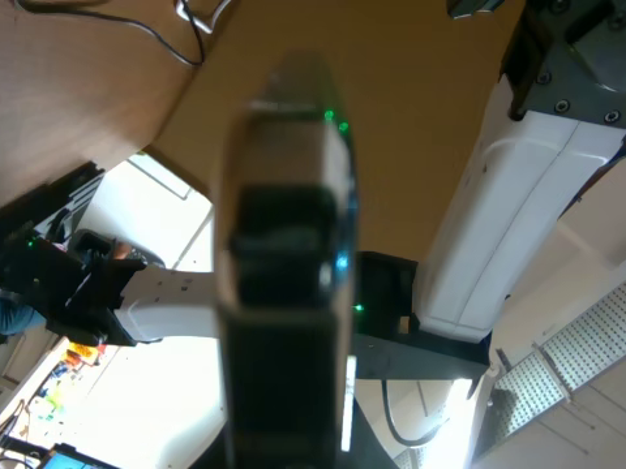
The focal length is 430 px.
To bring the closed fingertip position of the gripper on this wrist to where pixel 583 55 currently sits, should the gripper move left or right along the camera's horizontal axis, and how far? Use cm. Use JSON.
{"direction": "right", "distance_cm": 11.5}

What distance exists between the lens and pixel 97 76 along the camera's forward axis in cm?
41.3

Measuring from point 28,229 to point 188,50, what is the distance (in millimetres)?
384

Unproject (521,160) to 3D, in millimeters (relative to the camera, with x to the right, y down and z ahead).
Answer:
(110, -39, 225)

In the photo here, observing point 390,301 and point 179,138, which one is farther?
point 179,138

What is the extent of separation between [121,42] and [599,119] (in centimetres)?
41.7

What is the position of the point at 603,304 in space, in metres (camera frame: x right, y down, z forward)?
(1.542, 0.371, 2.251)

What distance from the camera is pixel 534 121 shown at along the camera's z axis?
0.21m

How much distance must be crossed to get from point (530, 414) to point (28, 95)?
2.64 m

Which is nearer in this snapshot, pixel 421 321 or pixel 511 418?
pixel 421 321

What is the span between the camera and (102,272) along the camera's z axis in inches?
17.30

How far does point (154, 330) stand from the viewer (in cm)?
41.1

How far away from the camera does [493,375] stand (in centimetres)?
270.2

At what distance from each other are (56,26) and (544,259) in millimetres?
2915

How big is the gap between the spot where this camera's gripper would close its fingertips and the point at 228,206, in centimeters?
5.7

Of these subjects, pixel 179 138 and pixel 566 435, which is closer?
pixel 179 138

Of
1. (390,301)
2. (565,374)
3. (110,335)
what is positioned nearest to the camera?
(390,301)

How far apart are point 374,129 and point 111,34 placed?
0.55 meters

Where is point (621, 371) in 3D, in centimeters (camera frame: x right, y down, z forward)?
(146.9, 65.6, 201.5)

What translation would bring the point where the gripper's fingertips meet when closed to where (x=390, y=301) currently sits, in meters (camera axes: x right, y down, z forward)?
(0.065, 0.020, 0.248)

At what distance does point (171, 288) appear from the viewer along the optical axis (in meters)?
0.41

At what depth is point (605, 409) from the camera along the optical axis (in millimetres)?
2115

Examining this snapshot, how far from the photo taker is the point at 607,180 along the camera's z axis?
2.21m

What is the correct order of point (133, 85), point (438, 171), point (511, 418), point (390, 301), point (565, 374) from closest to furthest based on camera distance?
point (390, 301), point (133, 85), point (438, 171), point (565, 374), point (511, 418)

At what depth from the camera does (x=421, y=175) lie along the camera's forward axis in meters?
0.87

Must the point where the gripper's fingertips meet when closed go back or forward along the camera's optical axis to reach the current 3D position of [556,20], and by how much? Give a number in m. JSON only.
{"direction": "forward", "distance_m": 0.083}

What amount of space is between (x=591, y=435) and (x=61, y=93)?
2741 mm
